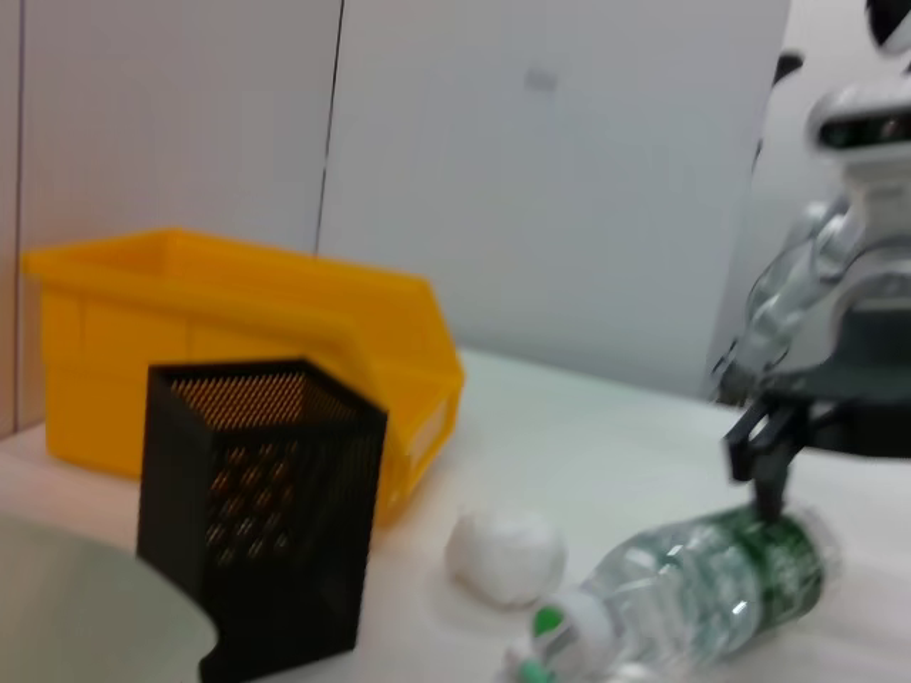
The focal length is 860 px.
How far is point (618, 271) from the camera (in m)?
0.84
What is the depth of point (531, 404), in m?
0.71
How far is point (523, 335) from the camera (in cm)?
87.1
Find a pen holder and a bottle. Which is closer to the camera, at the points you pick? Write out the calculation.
Pen holder: at (265, 500), depth ≈ 31.7 cm
Bottle: at (683, 599), depth ≈ 36.2 cm
Comparison: 31.7 < 36.2
Answer: pen holder
